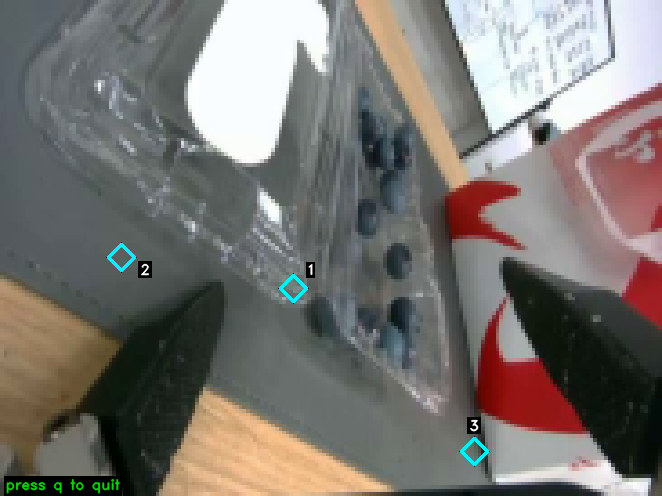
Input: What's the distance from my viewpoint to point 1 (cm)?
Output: 15.2 cm
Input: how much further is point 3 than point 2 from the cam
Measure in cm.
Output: 20.6 cm
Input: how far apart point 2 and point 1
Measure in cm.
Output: 7.1 cm
